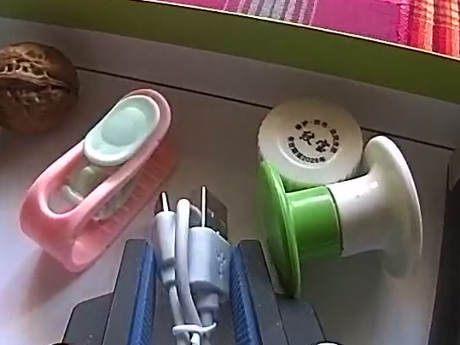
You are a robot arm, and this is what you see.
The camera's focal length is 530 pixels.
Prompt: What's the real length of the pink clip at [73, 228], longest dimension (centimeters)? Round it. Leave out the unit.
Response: 5

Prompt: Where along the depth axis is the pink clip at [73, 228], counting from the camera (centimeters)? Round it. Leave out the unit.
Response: 12

